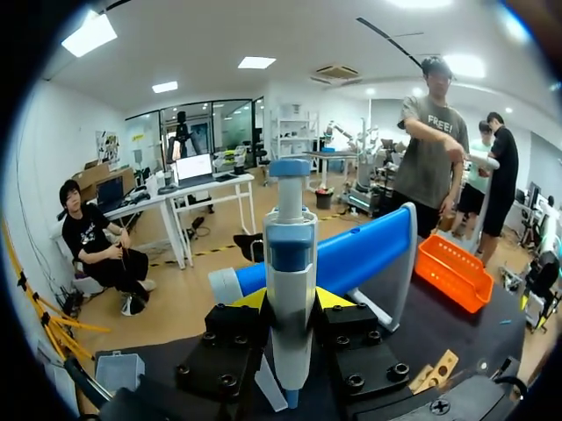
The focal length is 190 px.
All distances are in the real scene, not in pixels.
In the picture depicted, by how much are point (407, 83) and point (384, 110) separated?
221.2 cm

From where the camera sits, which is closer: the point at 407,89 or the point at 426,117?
the point at 426,117

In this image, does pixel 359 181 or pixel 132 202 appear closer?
pixel 132 202

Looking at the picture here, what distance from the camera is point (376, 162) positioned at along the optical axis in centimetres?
275.8

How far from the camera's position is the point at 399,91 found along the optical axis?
3269mm

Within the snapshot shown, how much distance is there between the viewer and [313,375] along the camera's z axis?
248 millimetres

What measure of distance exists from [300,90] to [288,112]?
0.81 m

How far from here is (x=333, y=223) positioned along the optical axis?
2.38m

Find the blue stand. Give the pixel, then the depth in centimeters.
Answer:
(360, 250), 19.2 centimeters

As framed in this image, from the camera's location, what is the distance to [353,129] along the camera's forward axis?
5.28 metres

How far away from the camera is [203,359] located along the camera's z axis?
51 mm

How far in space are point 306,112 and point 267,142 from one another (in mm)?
1349

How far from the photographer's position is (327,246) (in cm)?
17.3

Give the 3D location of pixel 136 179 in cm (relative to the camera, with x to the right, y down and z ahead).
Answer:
(-399.6, -104.5, 358.2)

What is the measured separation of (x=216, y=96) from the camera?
4276 mm

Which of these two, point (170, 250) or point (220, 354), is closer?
point (220, 354)

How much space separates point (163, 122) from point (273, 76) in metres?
3.29

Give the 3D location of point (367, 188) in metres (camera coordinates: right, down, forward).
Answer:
(1.191, -0.473, 2.641)
